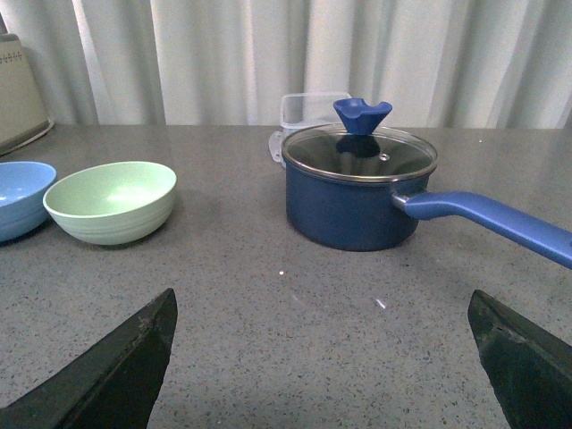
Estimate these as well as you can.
Measured along the approach axis, the fingertips are short of the green bowl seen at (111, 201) by 32 cm.
To center on the green bowl, the arm must translate left.
